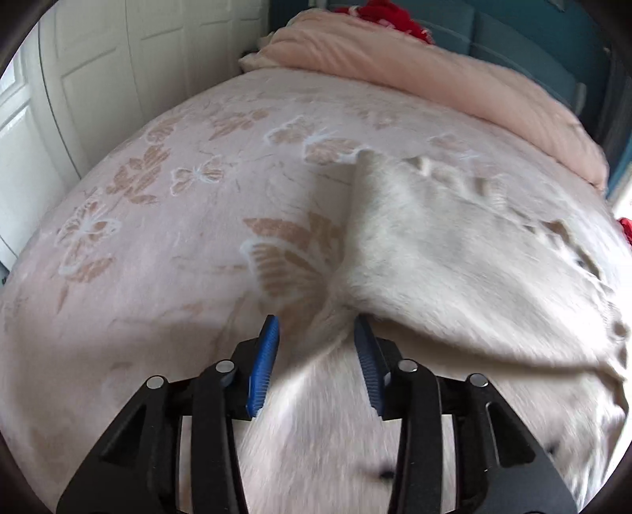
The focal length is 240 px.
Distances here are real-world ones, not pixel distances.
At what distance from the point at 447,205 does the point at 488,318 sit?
0.366ft

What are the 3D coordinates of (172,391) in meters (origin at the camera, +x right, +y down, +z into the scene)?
(-0.048, 0.045, 0.062)

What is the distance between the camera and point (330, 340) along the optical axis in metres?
0.134

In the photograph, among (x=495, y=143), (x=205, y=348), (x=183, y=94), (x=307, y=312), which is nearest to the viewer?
(x=205, y=348)

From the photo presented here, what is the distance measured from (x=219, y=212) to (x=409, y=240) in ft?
0.517

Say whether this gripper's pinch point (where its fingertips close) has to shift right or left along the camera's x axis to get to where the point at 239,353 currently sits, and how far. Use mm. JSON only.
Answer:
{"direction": "left", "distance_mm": 28}

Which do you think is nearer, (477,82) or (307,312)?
(307,312)

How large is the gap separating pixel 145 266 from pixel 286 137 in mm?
228

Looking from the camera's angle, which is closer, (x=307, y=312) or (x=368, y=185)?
(x=307, y=312)

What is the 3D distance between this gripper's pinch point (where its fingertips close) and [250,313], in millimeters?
45

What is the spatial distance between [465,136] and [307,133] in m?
0.349

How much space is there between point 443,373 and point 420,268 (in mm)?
73

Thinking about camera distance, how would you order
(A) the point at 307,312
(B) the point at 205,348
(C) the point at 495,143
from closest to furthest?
(B) the point at 205,348
(A) the point at 307,312
(C) the point at 495,143

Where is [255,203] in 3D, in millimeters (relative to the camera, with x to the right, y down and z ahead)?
(-53, -48, 208)

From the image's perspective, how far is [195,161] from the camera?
0.242 m

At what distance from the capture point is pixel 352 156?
0.271 meters

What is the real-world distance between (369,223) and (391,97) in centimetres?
49.0

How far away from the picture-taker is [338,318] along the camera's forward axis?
0.457 ft

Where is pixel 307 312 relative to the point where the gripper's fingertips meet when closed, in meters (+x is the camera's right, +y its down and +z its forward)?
(-0.005, 0.001, 0.024)

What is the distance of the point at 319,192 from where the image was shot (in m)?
0.225

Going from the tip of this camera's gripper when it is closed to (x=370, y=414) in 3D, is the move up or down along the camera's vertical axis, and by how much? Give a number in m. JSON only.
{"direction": "down", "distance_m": 0.051}

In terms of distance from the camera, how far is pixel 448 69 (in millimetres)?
465

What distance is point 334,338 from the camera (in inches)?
5.31

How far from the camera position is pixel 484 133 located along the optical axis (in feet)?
1.472

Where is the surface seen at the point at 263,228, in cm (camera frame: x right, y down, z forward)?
(-4.2, -2.3, 19.2)

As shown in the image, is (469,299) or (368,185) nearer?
(469,299)

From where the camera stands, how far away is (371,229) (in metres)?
0.175
